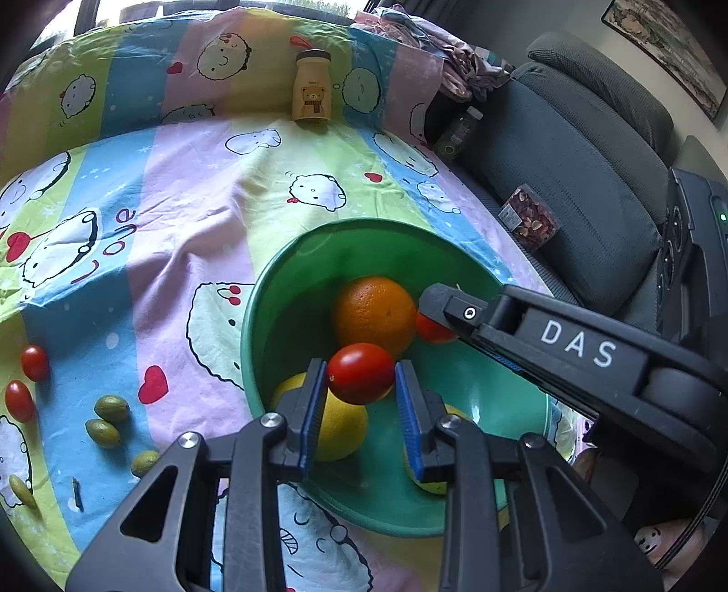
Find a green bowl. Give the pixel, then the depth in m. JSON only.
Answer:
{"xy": [266, 292], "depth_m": 0.134}

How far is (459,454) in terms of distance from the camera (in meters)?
0.063

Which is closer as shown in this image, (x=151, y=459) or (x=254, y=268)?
(x=151, y=459)

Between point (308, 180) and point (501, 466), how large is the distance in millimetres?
327

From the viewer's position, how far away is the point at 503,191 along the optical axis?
57.1cm

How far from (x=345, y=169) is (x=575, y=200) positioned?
1.711 feet

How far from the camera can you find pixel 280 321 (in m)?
0.181

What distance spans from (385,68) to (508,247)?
18.15 inches

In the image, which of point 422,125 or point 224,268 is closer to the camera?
point 224,268

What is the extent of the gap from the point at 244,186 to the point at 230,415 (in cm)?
21.8

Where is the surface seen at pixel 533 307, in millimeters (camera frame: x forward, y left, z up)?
(62, -43, -2)

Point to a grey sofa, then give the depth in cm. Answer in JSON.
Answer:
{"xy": [569, 150], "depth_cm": 48.1}

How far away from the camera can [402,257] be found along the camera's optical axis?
0.741ft

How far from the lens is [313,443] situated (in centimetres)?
8.1

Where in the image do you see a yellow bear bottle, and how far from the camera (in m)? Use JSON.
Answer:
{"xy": [312, 87], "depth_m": 0.355}

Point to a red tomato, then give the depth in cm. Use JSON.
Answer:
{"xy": [361, 376], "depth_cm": 11.5}

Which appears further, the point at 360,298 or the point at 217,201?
the point at 217,201

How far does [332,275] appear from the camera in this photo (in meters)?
0.214

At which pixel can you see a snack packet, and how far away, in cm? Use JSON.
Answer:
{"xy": [530, 219], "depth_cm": 48.7}

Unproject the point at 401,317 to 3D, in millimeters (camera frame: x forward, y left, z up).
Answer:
(189, -24, -13)

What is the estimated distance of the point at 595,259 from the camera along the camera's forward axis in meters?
0.462

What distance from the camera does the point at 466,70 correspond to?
462 mm
